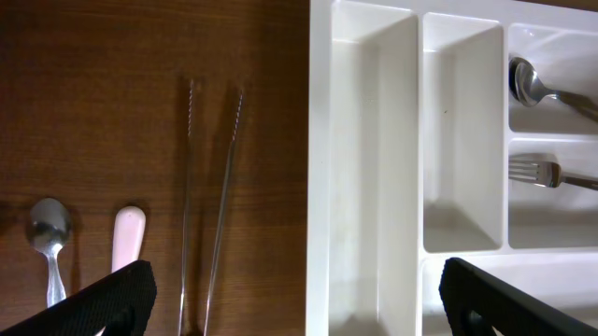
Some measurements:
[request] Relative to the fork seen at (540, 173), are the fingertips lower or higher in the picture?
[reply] In the picture, the fingertips appear lower than the fork seen at (540, 173).
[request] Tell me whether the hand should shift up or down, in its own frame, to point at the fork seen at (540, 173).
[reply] In the gripper frame, pointing straight at the fork seen at (540, 173) requires the gripper to move down.
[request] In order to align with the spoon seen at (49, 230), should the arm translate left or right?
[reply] Left, I think.
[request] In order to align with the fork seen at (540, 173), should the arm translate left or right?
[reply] Right, I think.
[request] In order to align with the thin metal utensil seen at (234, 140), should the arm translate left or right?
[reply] Left, I think.
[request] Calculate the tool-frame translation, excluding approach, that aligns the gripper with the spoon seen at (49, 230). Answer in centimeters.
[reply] The alignment correction needed for the spoon seen at (49, 230) in the gripper frame is 19.1 cm left and 7.0 cm down.
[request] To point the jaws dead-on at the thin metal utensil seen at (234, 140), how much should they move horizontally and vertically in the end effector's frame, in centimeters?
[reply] It's 5.6 cm left and 2.1 cm down in the gripper's frame.
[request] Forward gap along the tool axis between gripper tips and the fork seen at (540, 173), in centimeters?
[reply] It's 20.0 cm.
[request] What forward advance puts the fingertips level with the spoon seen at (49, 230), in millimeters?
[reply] Still 114 mm.
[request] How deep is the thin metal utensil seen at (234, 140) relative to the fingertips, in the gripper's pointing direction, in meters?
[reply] The thin metal utensil seen at (234, 140): 0.175 m.
